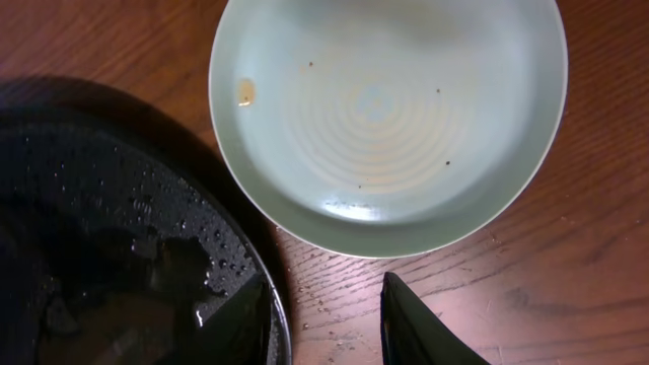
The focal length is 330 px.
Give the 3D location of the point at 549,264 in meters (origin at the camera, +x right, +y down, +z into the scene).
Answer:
(0.152, 0.056, 0.218)

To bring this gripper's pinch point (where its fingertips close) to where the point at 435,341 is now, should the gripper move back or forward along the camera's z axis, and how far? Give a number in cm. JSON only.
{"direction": "back", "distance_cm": 3.5}

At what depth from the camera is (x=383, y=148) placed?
0.207 meters

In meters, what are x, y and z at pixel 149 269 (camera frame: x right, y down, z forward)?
(-0.139, 0.071, 0.263)

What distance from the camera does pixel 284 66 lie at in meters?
0.198

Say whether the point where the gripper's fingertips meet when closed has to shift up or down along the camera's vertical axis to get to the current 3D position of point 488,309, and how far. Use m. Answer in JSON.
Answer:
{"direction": "down", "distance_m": 0.058}

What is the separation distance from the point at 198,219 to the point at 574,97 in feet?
0.827

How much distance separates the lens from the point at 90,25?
0.699ft

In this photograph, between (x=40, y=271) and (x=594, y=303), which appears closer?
(x=594, y=303)

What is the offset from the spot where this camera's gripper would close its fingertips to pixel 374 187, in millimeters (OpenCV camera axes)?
(35, -31, 120)

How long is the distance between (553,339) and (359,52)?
24.2 centimetres

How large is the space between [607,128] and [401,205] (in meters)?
0.125

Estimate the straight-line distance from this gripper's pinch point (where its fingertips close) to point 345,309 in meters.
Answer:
0.172

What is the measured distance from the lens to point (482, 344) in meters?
0.245

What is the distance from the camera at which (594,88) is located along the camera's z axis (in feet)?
0.596

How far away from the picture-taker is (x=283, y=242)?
0.797 ft

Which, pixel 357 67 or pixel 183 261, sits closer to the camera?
pixel 357 67

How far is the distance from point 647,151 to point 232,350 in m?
0.245

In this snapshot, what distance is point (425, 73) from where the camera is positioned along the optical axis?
19.0 centimetres

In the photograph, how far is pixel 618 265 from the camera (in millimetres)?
211

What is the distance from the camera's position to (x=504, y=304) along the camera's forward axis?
232 millimetres

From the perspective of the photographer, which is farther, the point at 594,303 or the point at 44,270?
the point at 44,270

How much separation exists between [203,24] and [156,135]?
83mm

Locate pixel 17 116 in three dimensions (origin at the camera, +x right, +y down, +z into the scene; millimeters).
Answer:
(-217, -46, 233)

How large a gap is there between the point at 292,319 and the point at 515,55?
23.8 cm

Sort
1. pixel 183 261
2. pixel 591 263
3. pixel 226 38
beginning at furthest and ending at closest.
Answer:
pixel 183 261 → pixel 591 263 → pixel 226 38

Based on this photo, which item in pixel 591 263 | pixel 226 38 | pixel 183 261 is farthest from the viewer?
pixel 183 261
